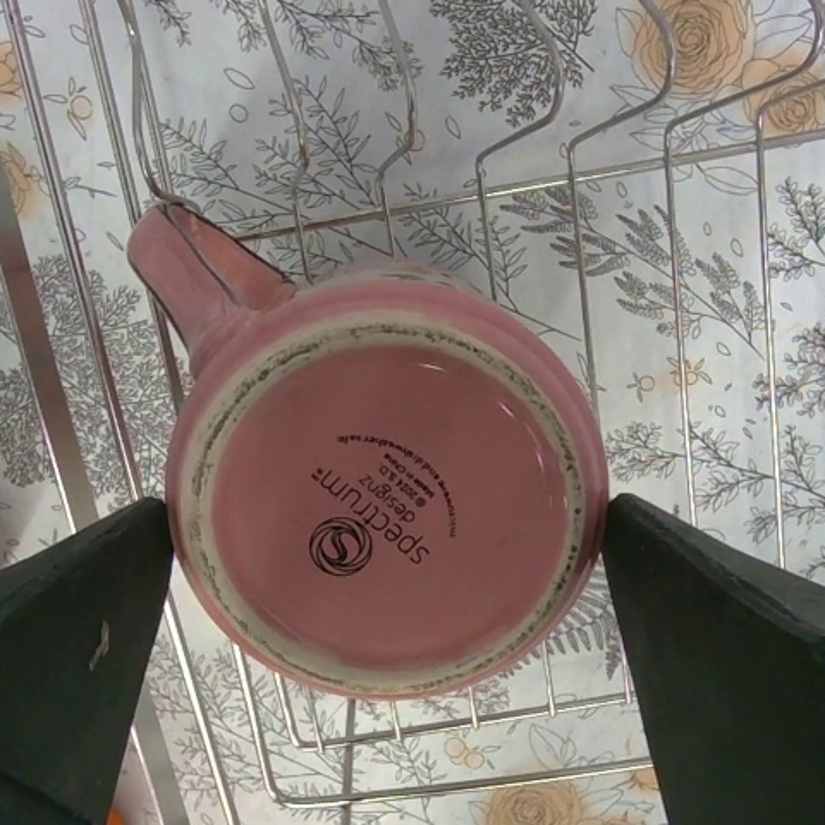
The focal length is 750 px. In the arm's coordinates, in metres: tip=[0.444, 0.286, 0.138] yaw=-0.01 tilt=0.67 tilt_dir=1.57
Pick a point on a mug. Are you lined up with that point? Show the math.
Mug: pixel (385, 459)
Going straight down, the gripper lands at: (386, 512)
Offset right in the picture ~ 0.000 m
Offset up in the picture ~ 0.014 m
Picture right, in the arm's axes = (cos(yaw), sin(yaw)) = (cos(-0.01), sin(-0.01)) = (1.000, -0.010)
Picture up, in the arm's axes = (-sin(yaw), cos(yaw)) = (0.010, 1.000)
Move = offset right * picture right + offset up * picture up = 0.000 * (1.000, -0.010) + 0.014 * (0.010, 1.000) = (0.000, 0.014) m
Target = tip + move = (0.444, 0.286) + (0.000, 0.014) = (0.444, 0.300) m
Length of the move = sqrt(0.000**2 + 0.014**2) = 0.014 m
Lined up (within 0.02 m)? 0.014 < 0.02, so yes
